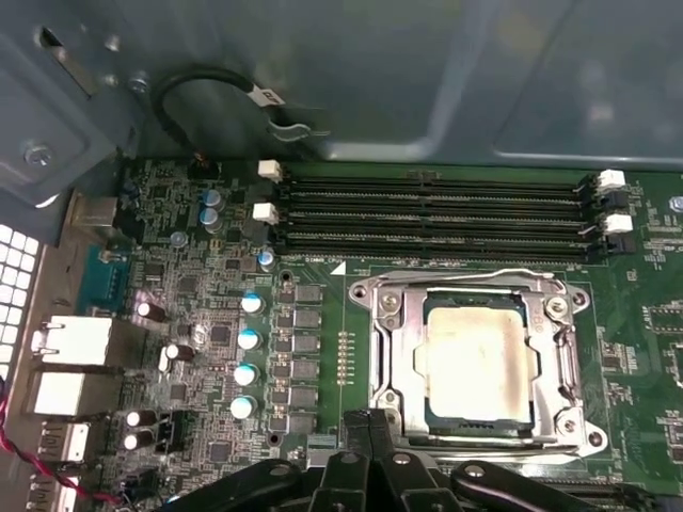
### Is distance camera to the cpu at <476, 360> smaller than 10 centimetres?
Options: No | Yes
No

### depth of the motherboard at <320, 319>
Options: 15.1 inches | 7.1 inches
7.1 inches

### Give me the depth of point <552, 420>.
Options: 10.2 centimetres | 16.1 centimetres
16.1 centimetres

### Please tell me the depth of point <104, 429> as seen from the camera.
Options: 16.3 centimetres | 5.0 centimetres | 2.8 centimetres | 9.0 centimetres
16.3 centimetres

